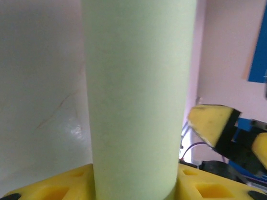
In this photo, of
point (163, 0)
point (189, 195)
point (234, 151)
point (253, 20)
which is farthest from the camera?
point (253, 20)

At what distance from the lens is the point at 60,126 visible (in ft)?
0.50

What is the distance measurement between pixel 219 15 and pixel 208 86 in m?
0.21

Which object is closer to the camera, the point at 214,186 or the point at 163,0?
the point at 163,0

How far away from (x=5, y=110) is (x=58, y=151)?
0.06 m

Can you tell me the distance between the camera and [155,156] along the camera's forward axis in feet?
0.19

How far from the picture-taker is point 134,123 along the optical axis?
53 mm

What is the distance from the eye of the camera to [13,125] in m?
0.12

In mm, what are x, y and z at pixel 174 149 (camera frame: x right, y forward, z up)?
(13, 61, -16)

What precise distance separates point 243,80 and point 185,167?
563mm

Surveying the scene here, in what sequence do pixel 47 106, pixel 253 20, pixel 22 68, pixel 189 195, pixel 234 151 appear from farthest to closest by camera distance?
pixel 253 20, pixel 234 151, pixel 47 106, pixel 22 68, pixel 189 195

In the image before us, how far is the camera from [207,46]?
56.3cm

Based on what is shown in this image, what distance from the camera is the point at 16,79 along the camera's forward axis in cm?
11.5

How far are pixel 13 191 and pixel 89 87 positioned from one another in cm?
4.7

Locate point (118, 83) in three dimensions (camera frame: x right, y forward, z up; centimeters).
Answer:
(-0.4, 5.1, 0.4)

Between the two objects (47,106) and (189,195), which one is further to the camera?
(47,106)

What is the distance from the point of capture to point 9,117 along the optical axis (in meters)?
0.12

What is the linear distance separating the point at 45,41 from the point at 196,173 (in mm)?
121

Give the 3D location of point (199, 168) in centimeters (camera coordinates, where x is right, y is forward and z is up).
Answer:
(13.6, 38.4, -14.0)

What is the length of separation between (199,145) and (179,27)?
742 mm

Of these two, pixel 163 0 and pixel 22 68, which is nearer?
pixel 163 0

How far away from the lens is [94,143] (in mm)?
64

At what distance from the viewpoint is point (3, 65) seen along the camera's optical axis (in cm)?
10.7
